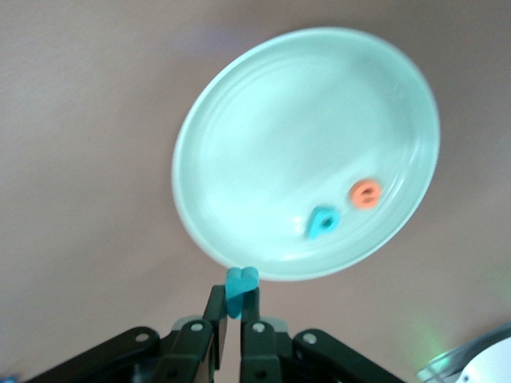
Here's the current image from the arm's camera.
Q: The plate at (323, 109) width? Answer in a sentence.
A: Edge to edge, the plate at (323, 109) spans 19.7 cm.
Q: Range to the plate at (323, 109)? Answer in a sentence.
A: In camera coordinates, the plate at (323, 109) has a depth of 22.7 cm.
